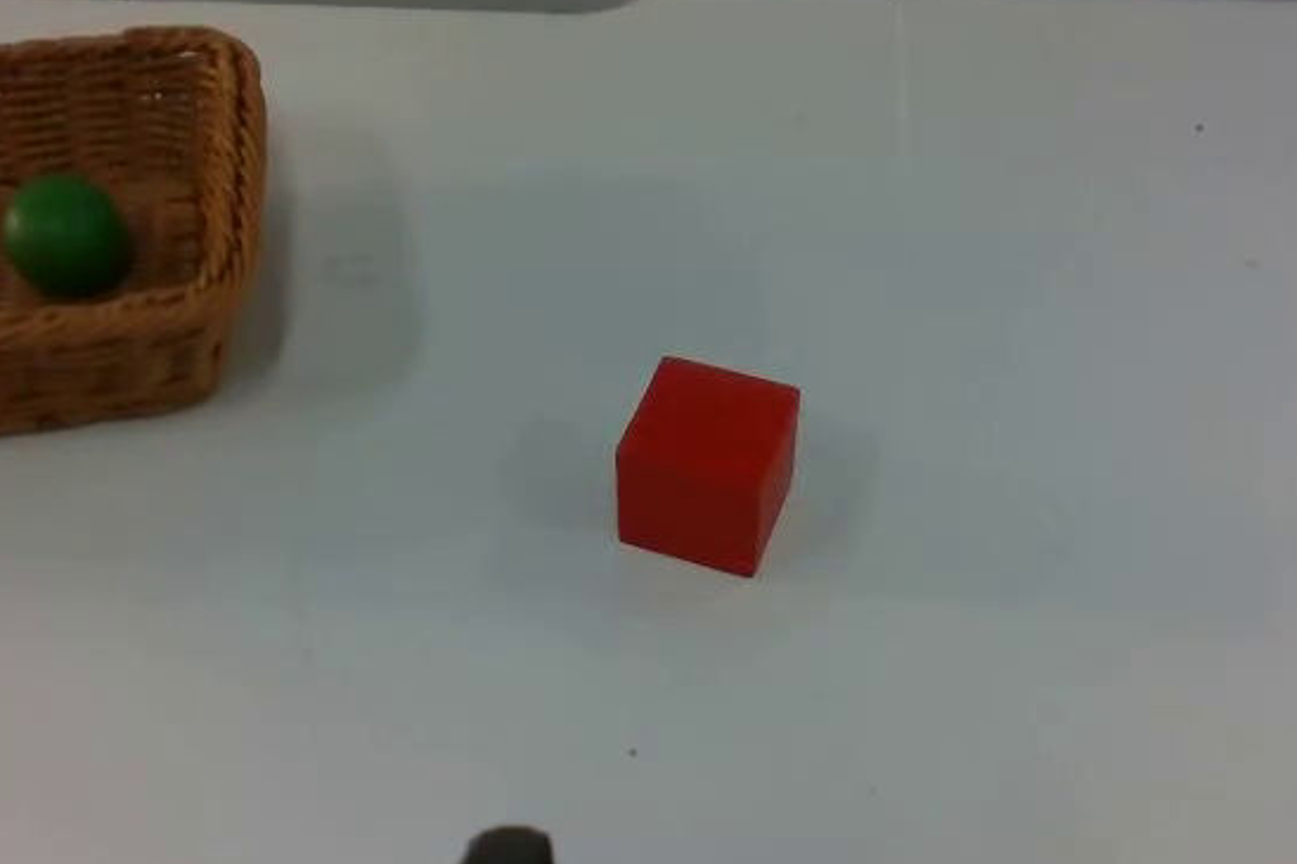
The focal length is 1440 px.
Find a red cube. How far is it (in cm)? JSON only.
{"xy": [706, 465], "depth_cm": 45.8}
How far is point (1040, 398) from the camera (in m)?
0.542
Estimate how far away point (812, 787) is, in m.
0.437
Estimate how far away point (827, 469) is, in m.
0.521
